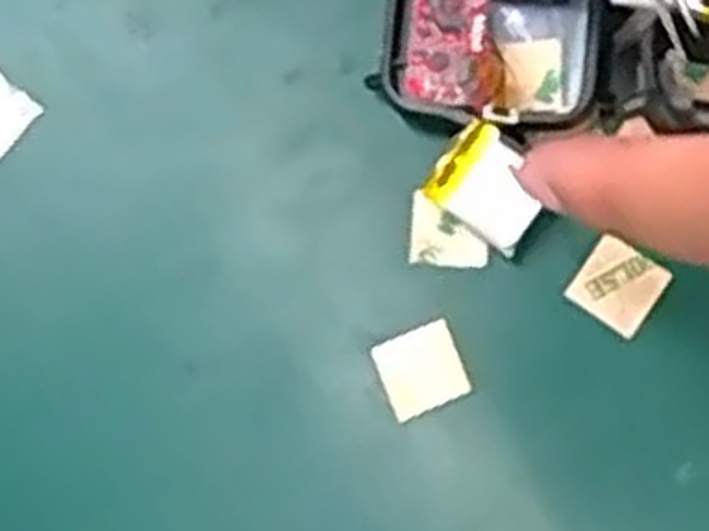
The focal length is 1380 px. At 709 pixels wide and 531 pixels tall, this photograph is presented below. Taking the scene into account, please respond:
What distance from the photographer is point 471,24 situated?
10.79 inches

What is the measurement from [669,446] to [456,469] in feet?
0.134

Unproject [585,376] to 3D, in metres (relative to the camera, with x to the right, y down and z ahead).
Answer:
(0.045, 0.021, 0.267)

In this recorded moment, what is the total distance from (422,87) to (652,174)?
78 millimetres

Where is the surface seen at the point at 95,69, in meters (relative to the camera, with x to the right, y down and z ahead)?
(-0.054, -0.041, 0.294)

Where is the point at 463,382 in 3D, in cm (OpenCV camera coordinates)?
(2.1, 2.2, 27.0)

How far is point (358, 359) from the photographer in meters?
0.275

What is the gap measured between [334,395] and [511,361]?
35mm

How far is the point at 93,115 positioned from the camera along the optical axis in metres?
0.292

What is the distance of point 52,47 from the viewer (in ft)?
0.975

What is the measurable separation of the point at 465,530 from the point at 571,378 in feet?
0.114

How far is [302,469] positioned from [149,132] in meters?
0.076

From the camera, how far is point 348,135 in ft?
0.930

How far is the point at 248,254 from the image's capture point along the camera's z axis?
0.282 meters

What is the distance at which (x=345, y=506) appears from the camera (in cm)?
27.0

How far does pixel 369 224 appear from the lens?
0.280 metres

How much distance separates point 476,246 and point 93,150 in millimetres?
81

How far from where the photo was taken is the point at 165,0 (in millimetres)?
295
